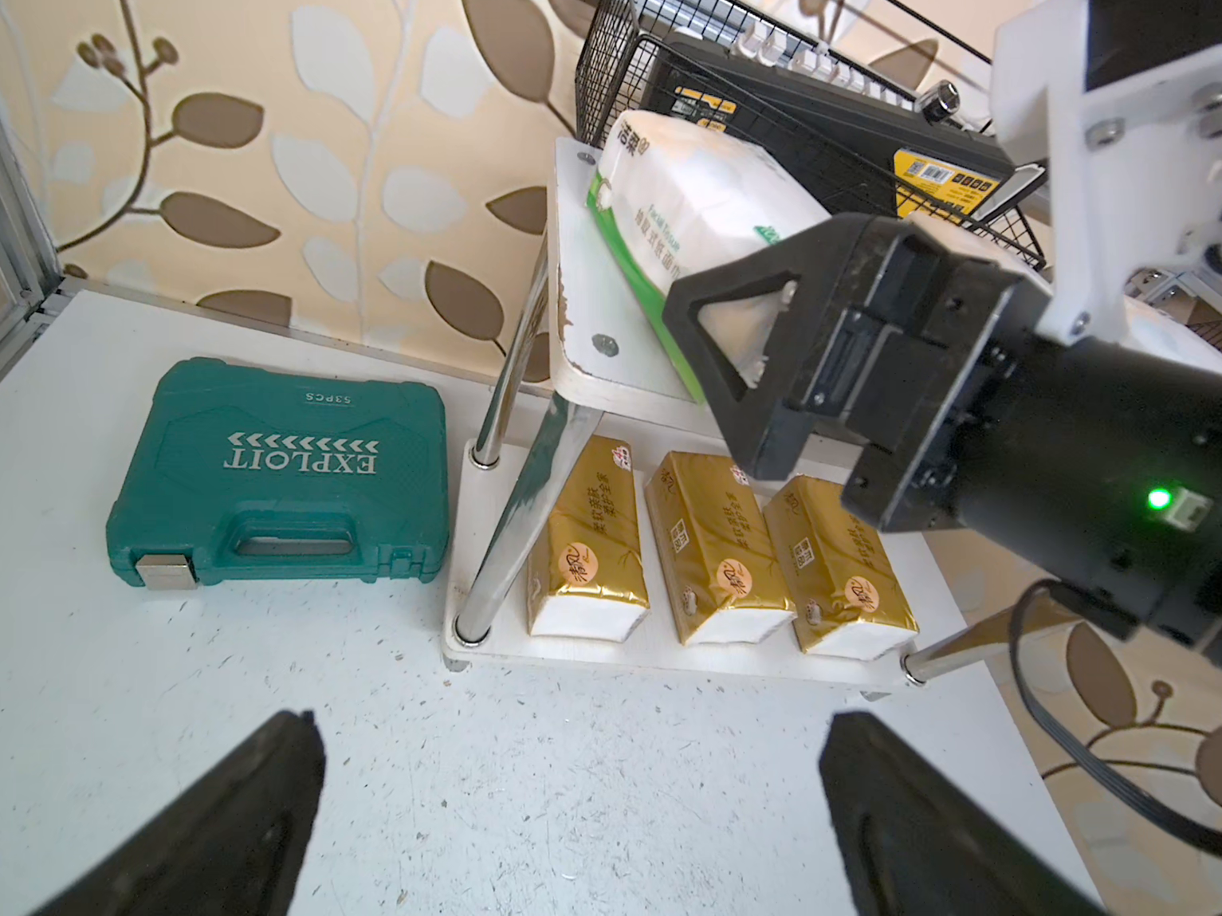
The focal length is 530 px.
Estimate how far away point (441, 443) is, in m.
0.521
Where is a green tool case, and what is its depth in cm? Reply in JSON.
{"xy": [287, 475], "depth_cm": 44.8}
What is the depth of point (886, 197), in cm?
36.7
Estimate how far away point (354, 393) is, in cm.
52.0
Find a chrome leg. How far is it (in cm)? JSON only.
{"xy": [569, 426], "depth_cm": 23.7}
